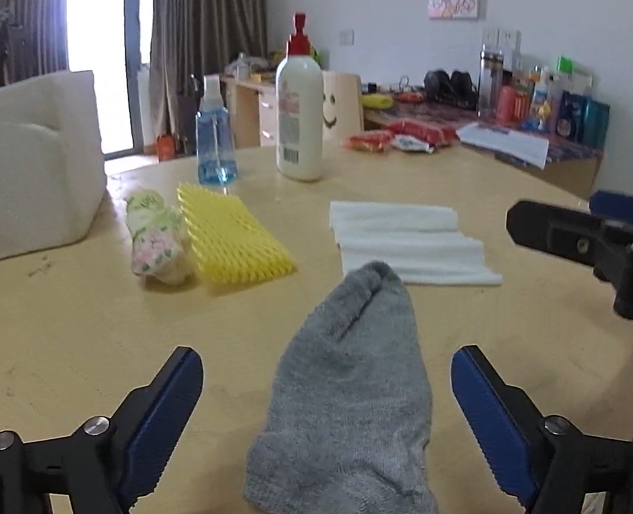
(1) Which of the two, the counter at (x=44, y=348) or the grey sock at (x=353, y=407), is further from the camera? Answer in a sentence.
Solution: That would be the counter.
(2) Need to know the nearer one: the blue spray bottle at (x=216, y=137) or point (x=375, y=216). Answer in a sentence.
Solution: It's point (x=375, y=216).
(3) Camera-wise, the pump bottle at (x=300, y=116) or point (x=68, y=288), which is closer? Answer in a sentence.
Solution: Point (x=68, y=288) is closer to the camera.
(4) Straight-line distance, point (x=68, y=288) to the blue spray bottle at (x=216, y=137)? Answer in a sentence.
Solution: My estimate is 0.241 metres.
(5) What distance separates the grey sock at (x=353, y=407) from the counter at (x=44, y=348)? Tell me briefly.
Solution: About 0.193 metres apart.
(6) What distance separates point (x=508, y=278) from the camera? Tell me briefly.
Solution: Close to 0.256 metres.
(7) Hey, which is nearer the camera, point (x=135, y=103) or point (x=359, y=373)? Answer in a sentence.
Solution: Point (x=359, y=373) sits closer.
